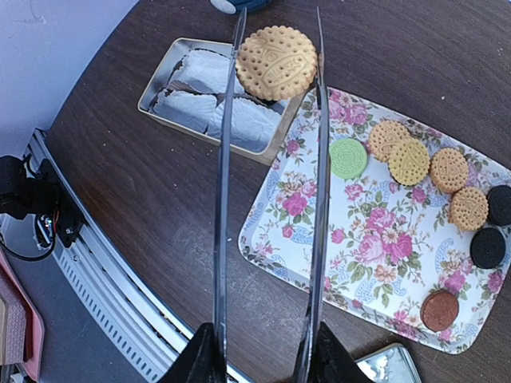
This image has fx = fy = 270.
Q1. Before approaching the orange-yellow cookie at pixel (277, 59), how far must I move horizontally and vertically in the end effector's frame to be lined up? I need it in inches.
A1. right by 0.3, then up by 3.8

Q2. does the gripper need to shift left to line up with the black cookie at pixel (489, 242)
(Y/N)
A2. N

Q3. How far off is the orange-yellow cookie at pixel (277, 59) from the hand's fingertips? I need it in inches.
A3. 5.4

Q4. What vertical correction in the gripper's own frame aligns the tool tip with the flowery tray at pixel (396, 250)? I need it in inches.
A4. down by 2.9

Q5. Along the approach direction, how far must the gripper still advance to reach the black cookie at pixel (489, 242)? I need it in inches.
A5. 4.4

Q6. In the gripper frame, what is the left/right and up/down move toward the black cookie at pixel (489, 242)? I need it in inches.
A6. right by 9.6, then down by 2.0

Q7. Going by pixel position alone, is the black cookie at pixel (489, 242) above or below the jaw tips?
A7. above

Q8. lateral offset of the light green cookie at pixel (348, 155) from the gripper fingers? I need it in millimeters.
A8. right by 91

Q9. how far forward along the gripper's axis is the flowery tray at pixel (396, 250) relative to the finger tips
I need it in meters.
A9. 0.145

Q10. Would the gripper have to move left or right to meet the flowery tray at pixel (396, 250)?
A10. right

